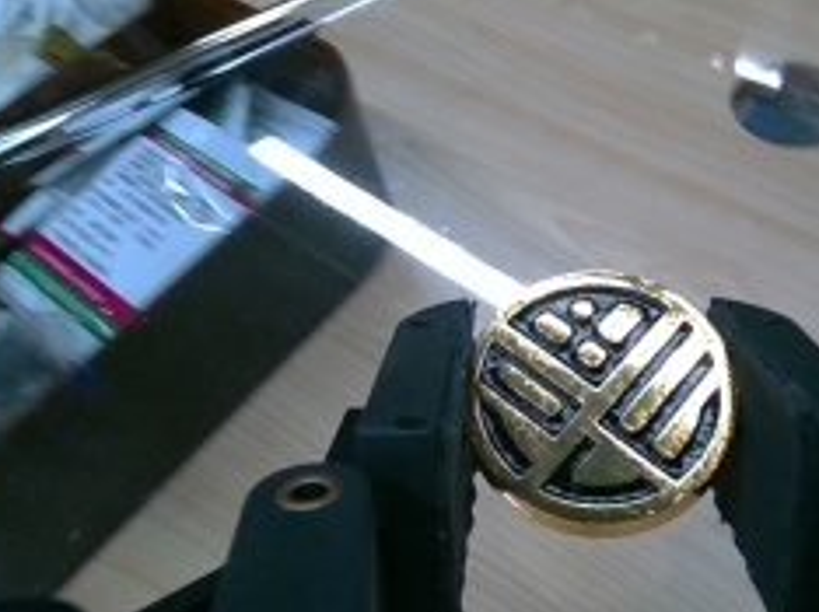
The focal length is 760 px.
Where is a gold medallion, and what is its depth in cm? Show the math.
Position in the image: (600, 407)
Edge pixels: (602, 274), (602, 533)
Apparent size = 533 - 274 = 259 px
Physical size ≈ 3.0 cm
Distance = focal length · physical size / apparent size = 760 · 3.0 / 259 = 8.8 cm
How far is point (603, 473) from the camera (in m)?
0.083
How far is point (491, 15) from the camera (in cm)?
35.7
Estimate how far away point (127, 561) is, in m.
0.228
